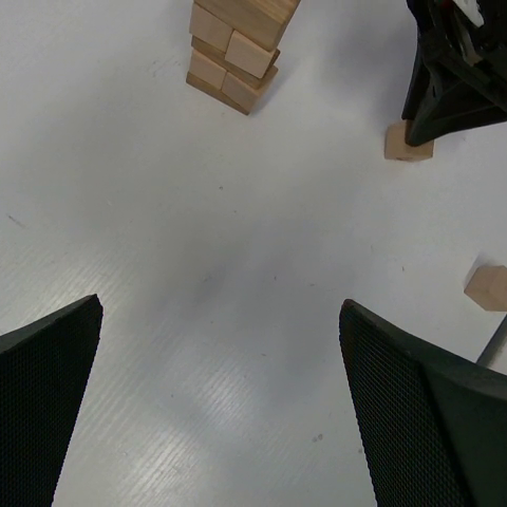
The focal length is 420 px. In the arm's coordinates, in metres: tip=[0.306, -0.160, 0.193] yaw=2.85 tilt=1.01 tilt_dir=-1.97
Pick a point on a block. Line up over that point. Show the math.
Block: pixel (494, 287)
Where the gripper would land: (187, 305)
Error right in the image ≈ 0.267 m
Error up in the image ≈ 0.019 m
Image right, in the arm's axes = (cos(yaw), sin(yaw)) = (cos(2.85), sin(2.85)) = (-0.958, 0.287)
Image up, in the arm's axes = (-sin(yaw), cos(yaw)) = (-0.287, -0.958)
Move = error right × image right + error up × image up = 0.267 × (-0.958, 0.287) + 0.019 × (-0.287, -0.958) = (-0.261, 0.058) m
Goal = tip + move = (0.306, -0.160) + (-0.261, 0.058) = (0.045, -0.102) m
Length of the move = √((-0.261)² + 0.058²) = 0.267 m
Lined up already (within 0.02 m)? 0.267 ≥ 0.02, so no
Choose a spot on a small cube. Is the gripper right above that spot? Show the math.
Small cube: pixel (246, 55)
Where the gripper would land: (187, 305)
Error right in the image ≈ 0.031 m
Error up in the image ≈ 0.168 m
Image right, in the arm's axes = (cos(yaw), sin(yaw)) = (cos(2.85), sin(2.85)) = (-0.958, 0.287)
Image up, in the arm's axes = (-sin(yaw), cos(yaw)) = (-0.287, -0.958)
Move = error right × image right + error up × image up = 0.031 × (-0.958, 0.287) + 0.168 × (-0.287, -0.958) = (-0.078, -0.152) m
Goal = tip + move = (0.306, -0.160) + (-0.078, -0.152) = (0.228, -0.312) m
Length of the move = √((-0.078)² + (-0.152)²) = 0.171 m
Lined up (within 0.02 m)? 0.171 ≥ 0.02, so no
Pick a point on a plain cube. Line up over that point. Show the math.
Plain cube: pixel (204, 68)
Where the gripper would land: (187, 305)
Error right in the image ≈ 0.006 m
Error up in the image ≈ 0.181 m
Image right, in the arm's axes = (cos(yaw), sin(yaw)) = (cos(2.85), sin(2.85)) = (-0.958, 0.287)
Image up, in the arm's axes = (-sin(yaw), cos(yaw)) = (-0.287, -0.958)
Move = error right × image right + error up × image up = 0.006 × (-0.958, 0.287) + 0.181 × (-0.287, -0.958) = (-0.058, -0.172) m
Goal = tip + move = (0.306, -0.160) + (-0.058, -0.172) = (0.248, -0.332) m
Length of the move = √((-0.058)² + (-0.172)²) = 0.182 m
Lined up already (within 0.02 m)? 0.182 ≥ 0.02, so no
